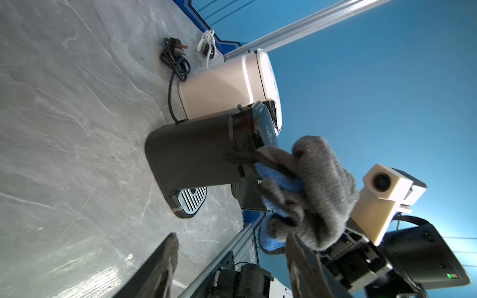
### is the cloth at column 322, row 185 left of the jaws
No.

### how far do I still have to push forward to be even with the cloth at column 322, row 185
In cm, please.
Roughly 5.9 cm ahead of the tips.

